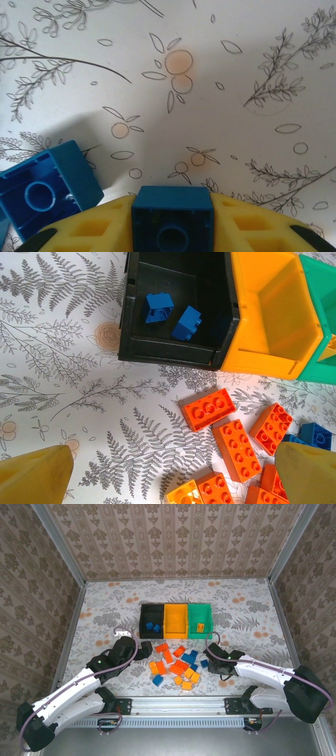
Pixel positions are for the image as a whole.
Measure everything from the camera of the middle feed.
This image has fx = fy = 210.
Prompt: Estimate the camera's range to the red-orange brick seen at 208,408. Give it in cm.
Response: About 24.9 cm.

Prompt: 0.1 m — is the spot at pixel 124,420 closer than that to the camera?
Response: No.

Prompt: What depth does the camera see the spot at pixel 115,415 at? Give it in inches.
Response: About 8.7 in.

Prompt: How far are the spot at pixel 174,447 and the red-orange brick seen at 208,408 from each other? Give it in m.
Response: About 0.061 m.

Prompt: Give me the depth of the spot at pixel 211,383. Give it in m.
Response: About 0.272 m.

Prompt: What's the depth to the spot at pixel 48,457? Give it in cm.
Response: About 7.8 cm.

